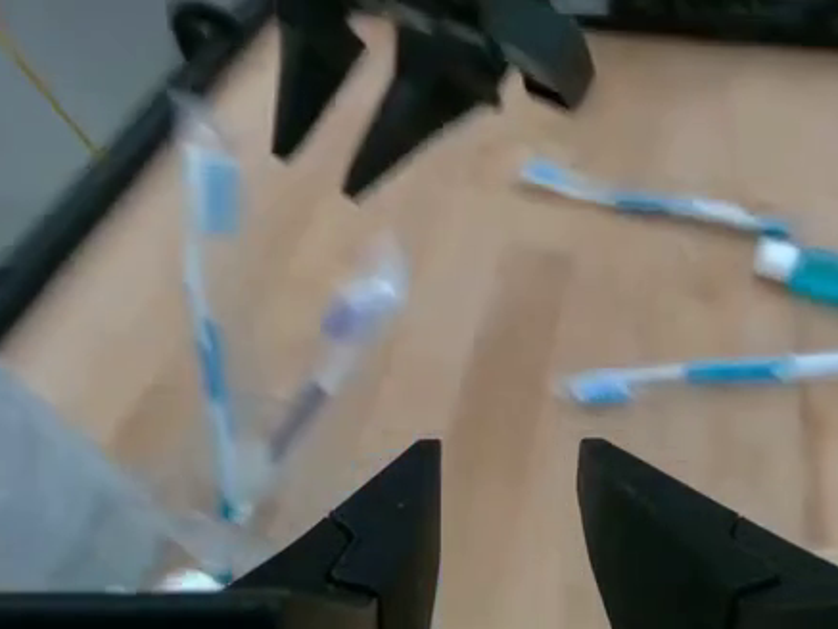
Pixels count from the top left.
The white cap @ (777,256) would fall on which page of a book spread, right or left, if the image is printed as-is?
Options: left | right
right

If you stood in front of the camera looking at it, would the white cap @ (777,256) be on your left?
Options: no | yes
yes

